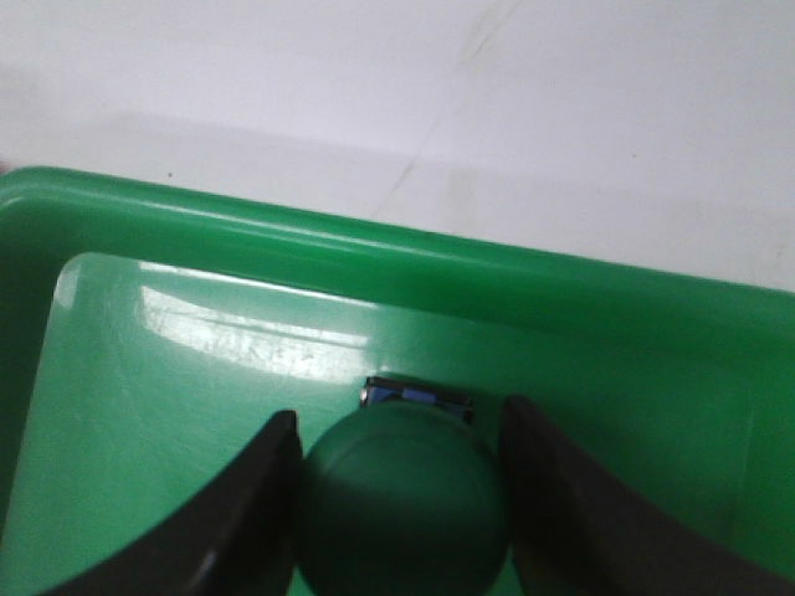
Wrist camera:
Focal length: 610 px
(1) how far do I still have to push forward to be even with the green tray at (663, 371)
In cm, please. No need to be exact. Leave out the unit.
Solution: 6
(2) Which way should the end effector shift to line up with the green tray, left or right?
Solution: right
